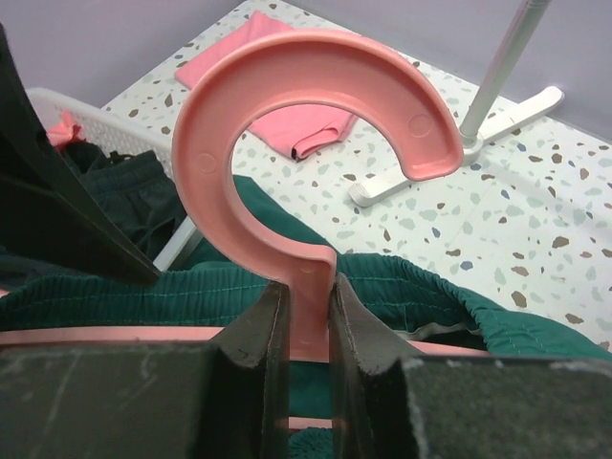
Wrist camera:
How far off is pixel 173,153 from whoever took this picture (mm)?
It's 102 millimetres away.
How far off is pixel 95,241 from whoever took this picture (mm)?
It's 157 millimetres away.
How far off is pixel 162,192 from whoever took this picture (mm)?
It's 457 millimetres away.
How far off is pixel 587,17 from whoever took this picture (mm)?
It's 482 millimetres away.
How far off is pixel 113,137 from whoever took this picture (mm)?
It's 495 millimetres away.
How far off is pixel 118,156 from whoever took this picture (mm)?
It's 486 millimetres away.
